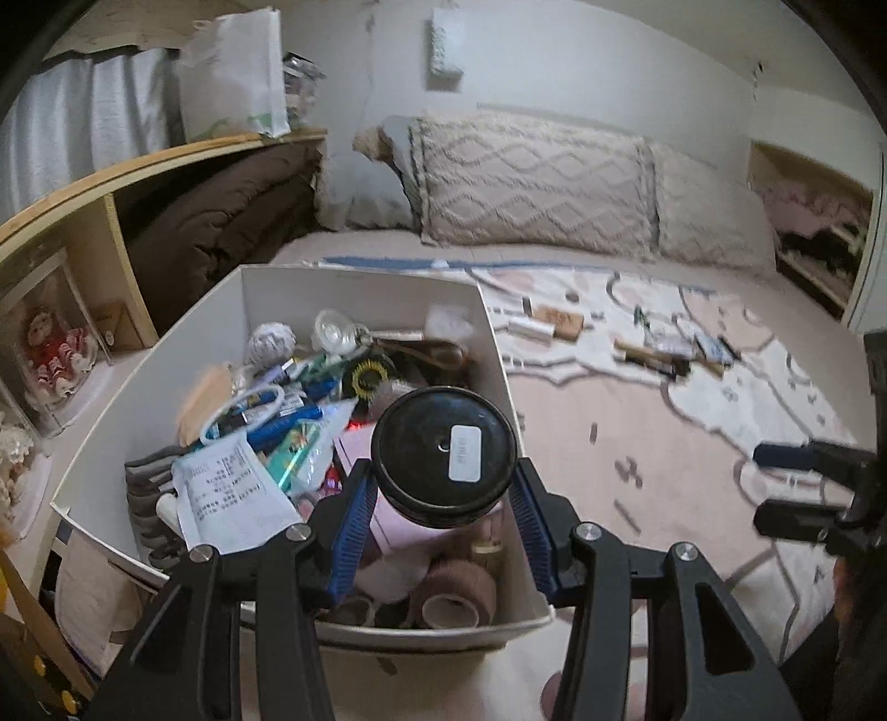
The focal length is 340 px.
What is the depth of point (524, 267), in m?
0.575
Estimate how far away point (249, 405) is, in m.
0.256
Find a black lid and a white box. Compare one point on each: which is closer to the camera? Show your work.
Black lid: at (432, 486), depth ≈ 9.9 cm
White box: at (297, 289), depth ≈ 32.8 cm
Depths: 9.9 < 32.8
Closer to the camera: black lid
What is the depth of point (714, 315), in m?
0.534
